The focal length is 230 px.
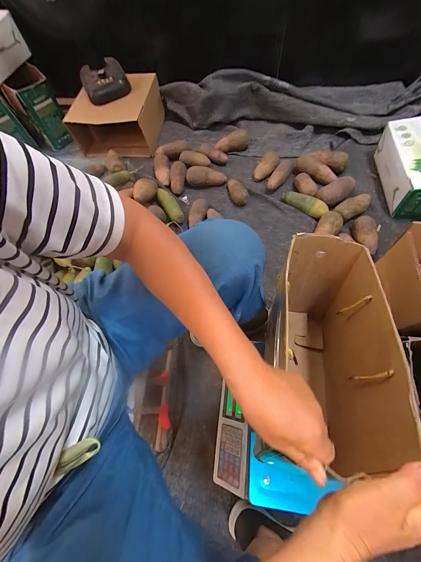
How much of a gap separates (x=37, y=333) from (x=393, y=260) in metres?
0.729

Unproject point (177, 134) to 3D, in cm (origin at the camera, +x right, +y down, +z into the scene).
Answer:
(-17.9, -78.4, 123.1)

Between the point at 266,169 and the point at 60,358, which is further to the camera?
the point at 266,169

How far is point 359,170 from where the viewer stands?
973 millimetres

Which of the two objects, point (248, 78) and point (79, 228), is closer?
point (79, 228)

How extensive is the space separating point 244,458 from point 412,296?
0.557 meters

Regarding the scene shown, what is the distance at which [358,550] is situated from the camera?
0.620 feet

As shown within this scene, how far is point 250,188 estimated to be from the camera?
100.2cm

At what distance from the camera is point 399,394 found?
0.958ft

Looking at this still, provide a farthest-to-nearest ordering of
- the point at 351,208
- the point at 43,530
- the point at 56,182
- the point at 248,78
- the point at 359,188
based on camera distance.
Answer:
the point at 248,78
the point at 359,188
the point at 351,208
the point at 43,530
the point at 56,182

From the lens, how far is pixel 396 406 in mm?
291

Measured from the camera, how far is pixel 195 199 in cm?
93.6

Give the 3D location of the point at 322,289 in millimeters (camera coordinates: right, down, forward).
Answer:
(273, 20, 560)

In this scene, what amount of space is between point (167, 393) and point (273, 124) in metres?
1.295

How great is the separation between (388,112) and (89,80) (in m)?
1.378

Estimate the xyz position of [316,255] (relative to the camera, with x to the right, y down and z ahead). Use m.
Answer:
(0.233, -0.057, 0.505)

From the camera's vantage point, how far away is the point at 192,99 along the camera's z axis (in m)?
1.088

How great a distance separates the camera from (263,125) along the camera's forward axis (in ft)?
3.834

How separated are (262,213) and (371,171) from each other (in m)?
0.527

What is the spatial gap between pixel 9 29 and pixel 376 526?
1.818 metres

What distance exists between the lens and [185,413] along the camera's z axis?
0.618 metres

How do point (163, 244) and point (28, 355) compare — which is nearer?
point (28, 355)

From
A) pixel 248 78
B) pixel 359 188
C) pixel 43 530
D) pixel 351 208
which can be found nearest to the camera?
pixel 43 530
